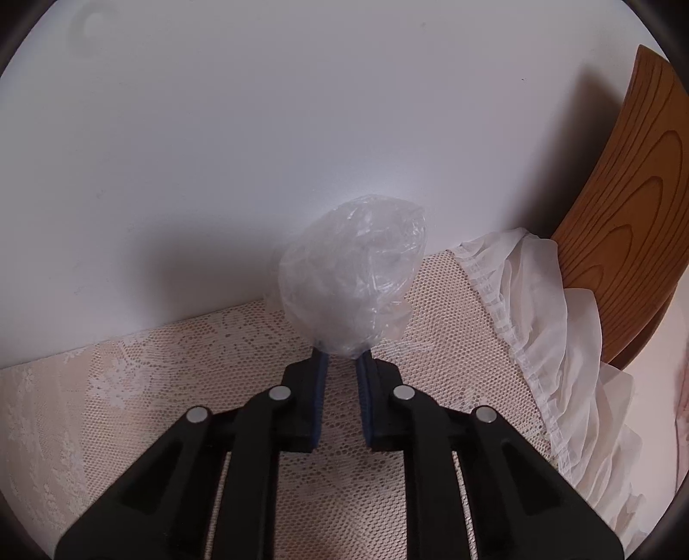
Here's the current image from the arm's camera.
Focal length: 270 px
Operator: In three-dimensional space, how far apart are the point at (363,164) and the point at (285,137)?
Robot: 3.0 centimeters
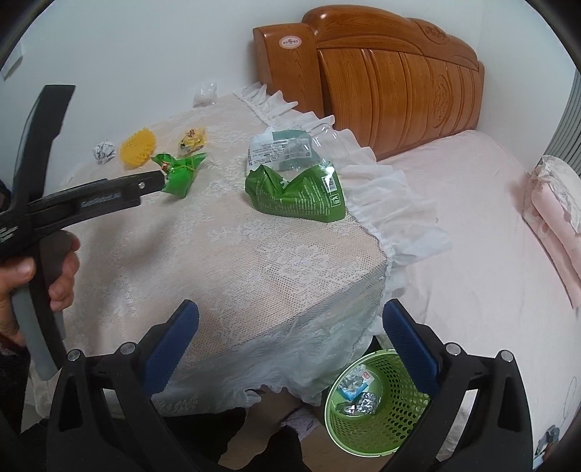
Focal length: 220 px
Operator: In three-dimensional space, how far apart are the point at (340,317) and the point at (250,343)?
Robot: 11.9 centimeters
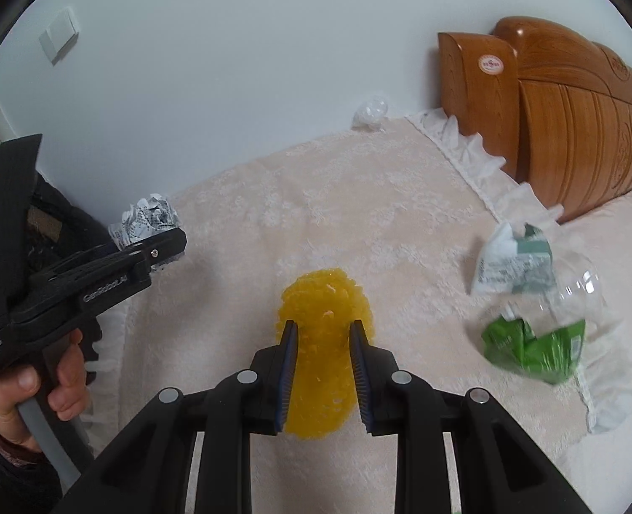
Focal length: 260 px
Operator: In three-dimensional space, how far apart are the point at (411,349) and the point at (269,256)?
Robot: 20.2 centimeters
